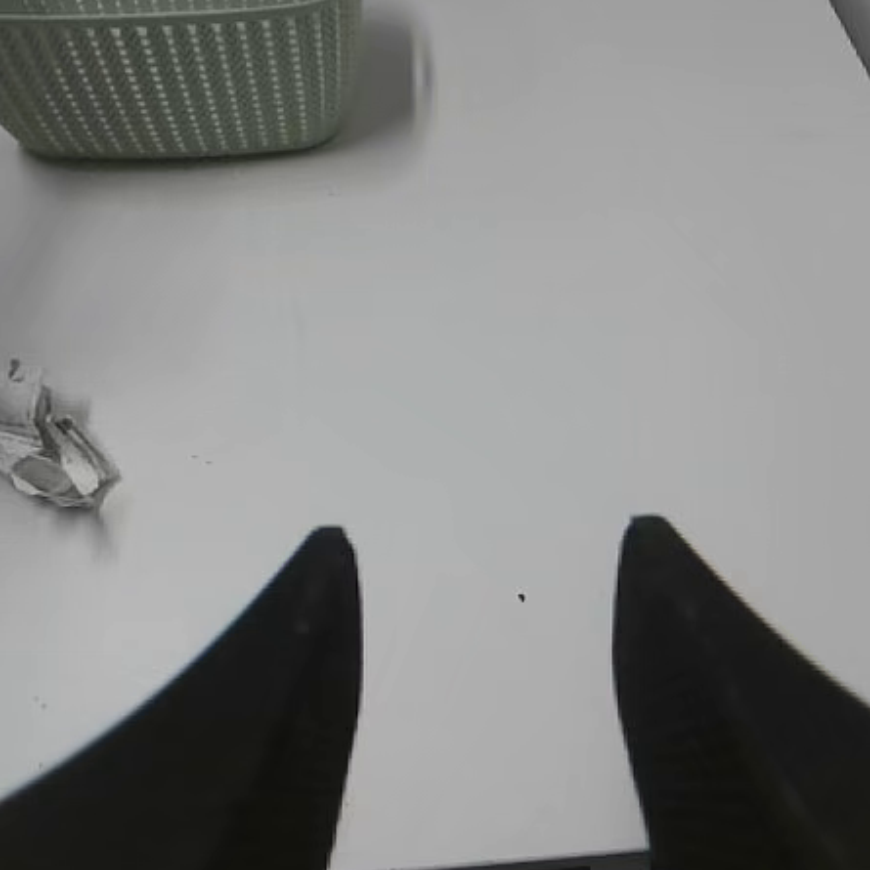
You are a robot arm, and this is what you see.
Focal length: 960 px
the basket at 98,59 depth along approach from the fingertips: 37.4cm
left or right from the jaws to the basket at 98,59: left
